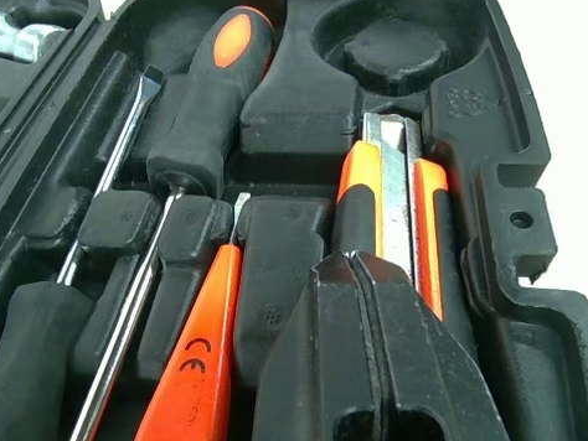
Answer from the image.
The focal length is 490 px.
Figure out whether the point at (392, 325) or the point at (82, 45) is nearer the camera. Use a full sentence.

Depth-wise, of the point at (82, 45) and the point at (392, 325), the nearer is the point at (392, 325).

Where in the image do you see the slim orange screwdriver, and how far from the camera (in centimetres)? (Use "missing" if it's out of view.)

(191, 379), 10.0 cm

Is the utility knife at (392, 175) at a shallower depth than the point at (93, 134)? (Use "missing" if it's out of view.)

Yes

distance camera the point at (170, 233)
Use a full sentence.

The distance from the camera to the point at (170, 233) comes out to 12.5 cm.

Distance of the tape measure at (269, 299) from the lens? Tell me briefly. (Use "missing" if it's out of view.)

missing

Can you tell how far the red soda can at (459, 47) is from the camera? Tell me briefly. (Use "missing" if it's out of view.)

missing

